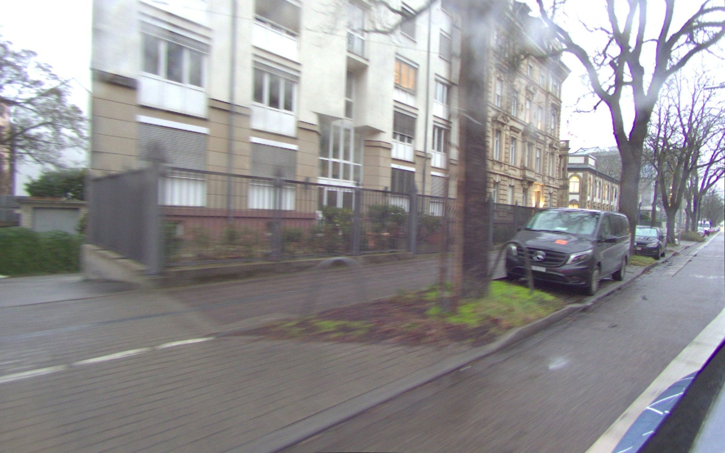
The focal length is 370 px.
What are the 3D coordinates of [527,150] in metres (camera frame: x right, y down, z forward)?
(14.58, -5.90, 32.24)

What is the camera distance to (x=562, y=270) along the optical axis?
326 inches

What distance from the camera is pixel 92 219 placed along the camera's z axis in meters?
10.2

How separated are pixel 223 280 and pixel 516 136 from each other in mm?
30139

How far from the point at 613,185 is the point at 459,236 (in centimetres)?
6342

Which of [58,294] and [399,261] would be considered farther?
[399,261]

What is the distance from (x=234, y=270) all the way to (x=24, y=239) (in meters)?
11.6

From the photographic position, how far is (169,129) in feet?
39.6

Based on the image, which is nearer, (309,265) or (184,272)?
(184,272)

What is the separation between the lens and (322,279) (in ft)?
24.4

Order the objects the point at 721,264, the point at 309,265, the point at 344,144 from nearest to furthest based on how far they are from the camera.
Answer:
the point at 309,265 < the point at 721,264 < the point at 344,144

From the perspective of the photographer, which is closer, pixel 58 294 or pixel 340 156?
pixel 58 294

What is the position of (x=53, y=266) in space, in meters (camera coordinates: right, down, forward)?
(-12.70, 1.78, 15.65)

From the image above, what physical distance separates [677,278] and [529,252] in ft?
22.0

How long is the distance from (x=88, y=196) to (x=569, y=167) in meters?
51.0

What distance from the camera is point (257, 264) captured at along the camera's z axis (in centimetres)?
770

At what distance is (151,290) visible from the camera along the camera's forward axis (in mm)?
6242

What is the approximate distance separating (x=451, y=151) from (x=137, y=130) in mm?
10180

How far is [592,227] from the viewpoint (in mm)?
9480

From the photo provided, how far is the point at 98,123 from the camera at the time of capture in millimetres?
10657

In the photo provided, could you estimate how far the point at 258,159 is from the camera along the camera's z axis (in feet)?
47.0

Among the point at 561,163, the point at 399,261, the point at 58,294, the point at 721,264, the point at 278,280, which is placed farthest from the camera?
the point at 561,163

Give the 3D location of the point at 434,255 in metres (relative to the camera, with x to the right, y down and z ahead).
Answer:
(2.46, 1.04, 12.03)
